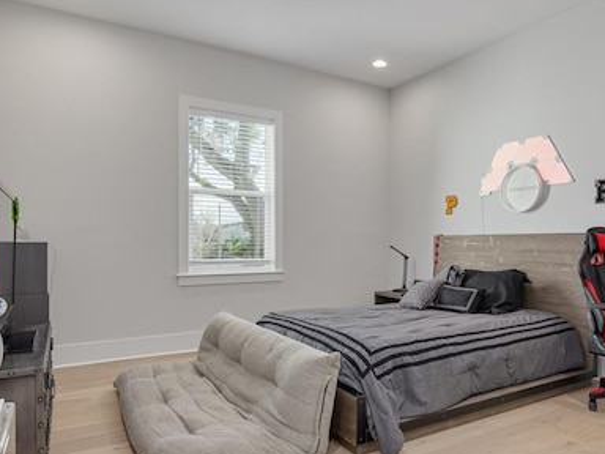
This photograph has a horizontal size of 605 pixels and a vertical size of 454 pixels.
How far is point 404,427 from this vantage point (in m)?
2.52

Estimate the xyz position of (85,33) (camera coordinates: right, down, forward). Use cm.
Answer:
(-178, -161, 446)

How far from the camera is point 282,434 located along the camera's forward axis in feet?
7.82

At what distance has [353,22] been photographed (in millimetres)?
4261

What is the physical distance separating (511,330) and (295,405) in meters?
1.63

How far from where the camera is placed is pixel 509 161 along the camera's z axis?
4254 mm

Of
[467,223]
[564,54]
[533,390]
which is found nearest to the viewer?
[533,390]

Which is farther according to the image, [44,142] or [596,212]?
[44,142]

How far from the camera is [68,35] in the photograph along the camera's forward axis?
14.5 ft

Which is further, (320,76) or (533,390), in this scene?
(320,76)

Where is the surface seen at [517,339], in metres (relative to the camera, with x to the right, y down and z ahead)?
(1.43, 0.75, 3.08)

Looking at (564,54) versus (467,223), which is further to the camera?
(467,223)

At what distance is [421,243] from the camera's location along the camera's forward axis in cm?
536

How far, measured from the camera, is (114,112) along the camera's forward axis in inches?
179

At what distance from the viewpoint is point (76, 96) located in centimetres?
443

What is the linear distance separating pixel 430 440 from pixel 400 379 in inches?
14.5

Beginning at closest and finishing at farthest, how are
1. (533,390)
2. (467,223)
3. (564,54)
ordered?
(533,390) < (564,54) < (467,223)

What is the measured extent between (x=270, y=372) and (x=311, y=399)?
0.40m

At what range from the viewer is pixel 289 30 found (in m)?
4.48

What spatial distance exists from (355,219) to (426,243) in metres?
0.87

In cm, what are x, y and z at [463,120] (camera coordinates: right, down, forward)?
(163, -106, 478)

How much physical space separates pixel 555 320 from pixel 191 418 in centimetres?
258

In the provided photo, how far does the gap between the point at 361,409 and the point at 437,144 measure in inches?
136
